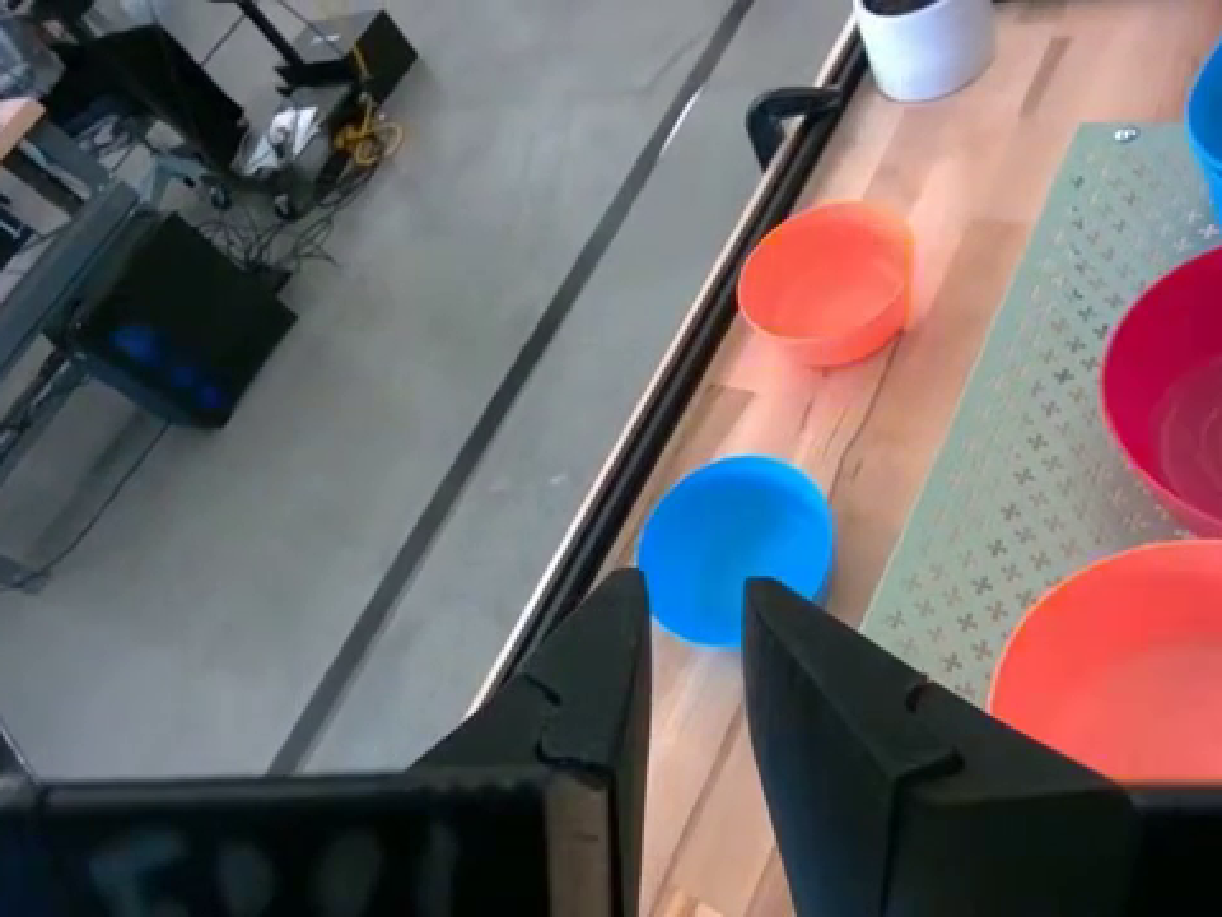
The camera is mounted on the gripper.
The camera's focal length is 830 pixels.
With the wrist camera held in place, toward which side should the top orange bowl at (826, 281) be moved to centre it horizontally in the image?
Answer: Left.
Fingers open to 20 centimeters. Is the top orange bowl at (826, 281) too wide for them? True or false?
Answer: False.
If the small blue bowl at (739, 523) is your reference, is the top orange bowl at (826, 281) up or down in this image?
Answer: Up.
